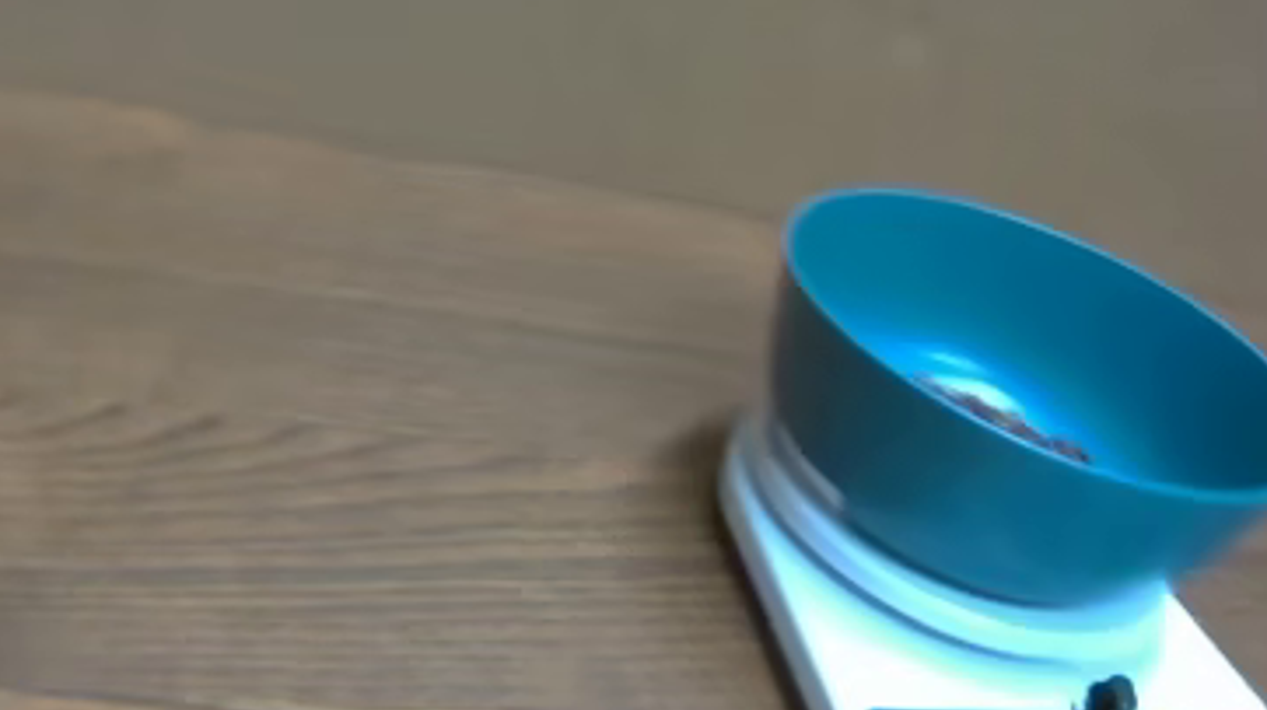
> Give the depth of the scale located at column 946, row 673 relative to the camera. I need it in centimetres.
~32.8 cm
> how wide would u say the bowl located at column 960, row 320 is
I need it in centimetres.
~13.6 cm
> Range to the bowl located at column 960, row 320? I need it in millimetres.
~433 mm
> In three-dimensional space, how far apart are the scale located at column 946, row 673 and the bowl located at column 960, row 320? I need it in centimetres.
~15.6 cm
